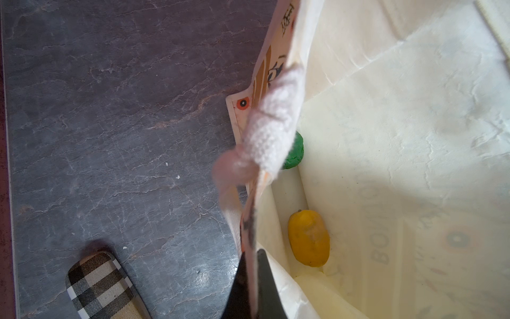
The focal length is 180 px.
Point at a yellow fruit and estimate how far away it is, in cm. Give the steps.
Pixel: (309, 236)
Edge pixels: (290, 243), (328, 233)
Span in pixels = √((328 − 290)² + (243 − 233)²) = 39 px
Actual span ≈ 6.2 cm
Depth = focal length × actual span ÷ span in pixels = 180 × 6.2 ÷ 39 = 28.6 cm
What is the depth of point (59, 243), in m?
0.29
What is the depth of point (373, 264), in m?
0.25
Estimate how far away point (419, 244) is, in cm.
21.8
